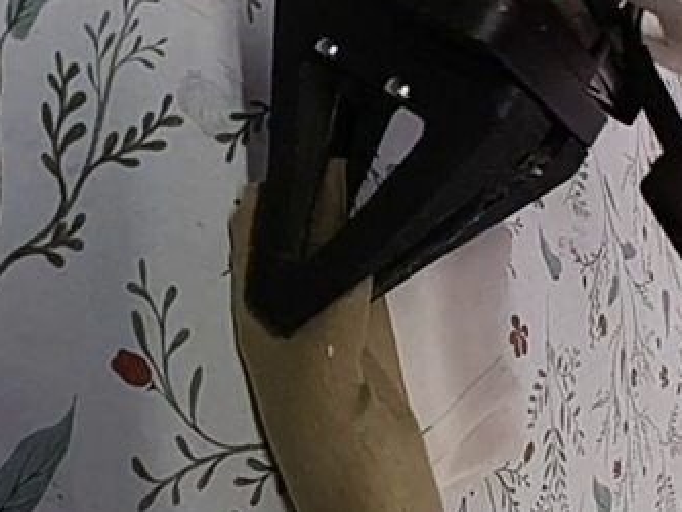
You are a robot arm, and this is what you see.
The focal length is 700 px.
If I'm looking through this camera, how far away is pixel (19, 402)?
0.130 meters
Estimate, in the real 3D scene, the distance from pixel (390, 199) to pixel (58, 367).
0.077 meters
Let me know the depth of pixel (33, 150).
0.140 meters
